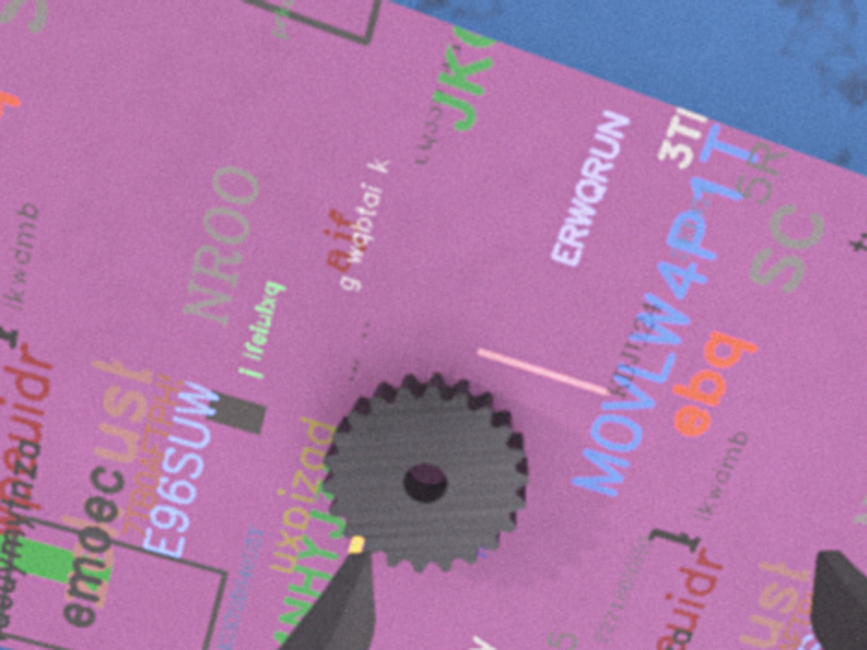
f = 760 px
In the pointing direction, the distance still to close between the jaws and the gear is 3.1 cm.
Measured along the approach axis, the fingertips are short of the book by 3.8 cm.
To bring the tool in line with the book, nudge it left.
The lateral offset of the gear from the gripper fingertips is 3.6 cm left.
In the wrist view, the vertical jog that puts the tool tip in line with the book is 5.4 cm up.
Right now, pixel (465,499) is 4.0 cm from the gripper tips.
